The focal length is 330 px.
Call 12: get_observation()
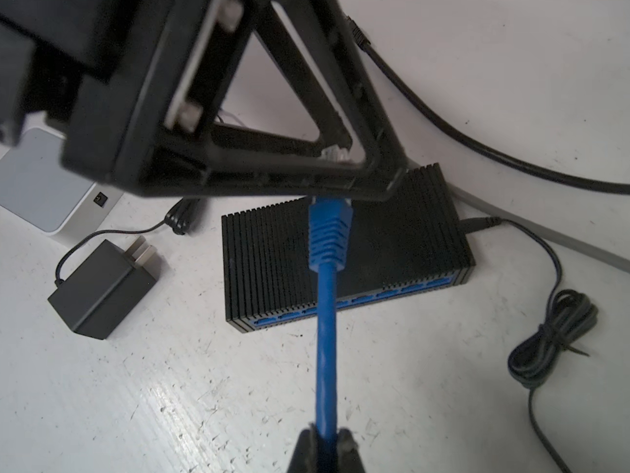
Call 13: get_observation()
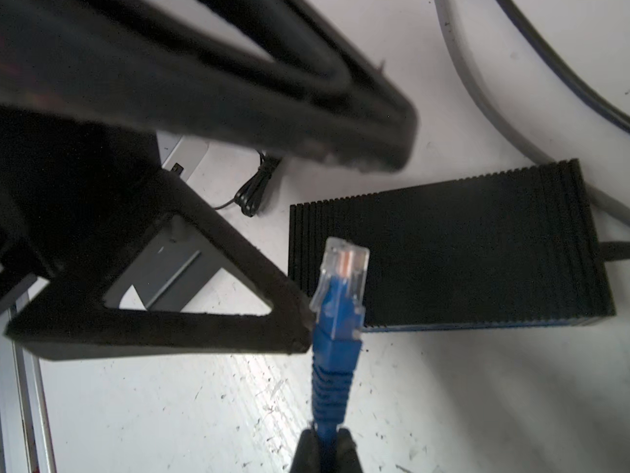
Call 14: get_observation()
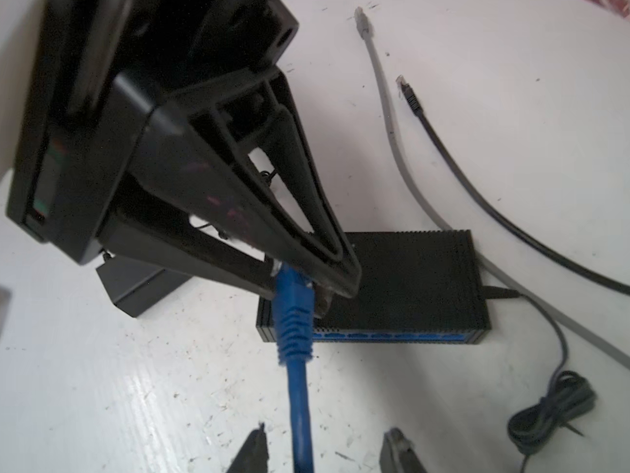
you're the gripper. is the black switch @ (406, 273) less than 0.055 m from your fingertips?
No.
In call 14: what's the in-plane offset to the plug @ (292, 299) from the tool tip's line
Left: 0.009 m, then up: 0.028 m.
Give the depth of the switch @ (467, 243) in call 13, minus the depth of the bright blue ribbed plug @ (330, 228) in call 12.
0.036 m.
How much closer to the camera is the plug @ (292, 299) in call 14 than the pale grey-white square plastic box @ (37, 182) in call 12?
0.145 m.
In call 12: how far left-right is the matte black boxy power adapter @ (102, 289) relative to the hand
Left: 0.136 m.
